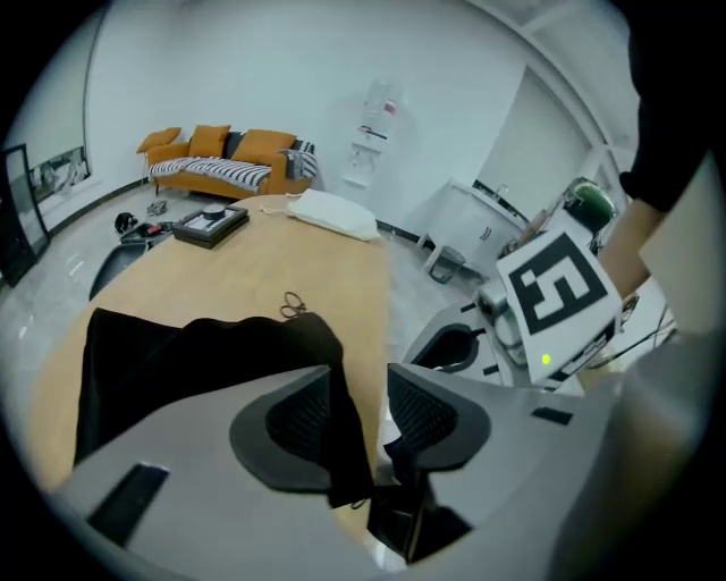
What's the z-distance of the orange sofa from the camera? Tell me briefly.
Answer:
Roughly 1.199 m.
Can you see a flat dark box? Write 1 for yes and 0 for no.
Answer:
1
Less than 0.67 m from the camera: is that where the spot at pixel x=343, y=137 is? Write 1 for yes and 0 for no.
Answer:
0
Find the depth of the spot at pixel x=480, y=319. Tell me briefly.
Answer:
0.135 m.
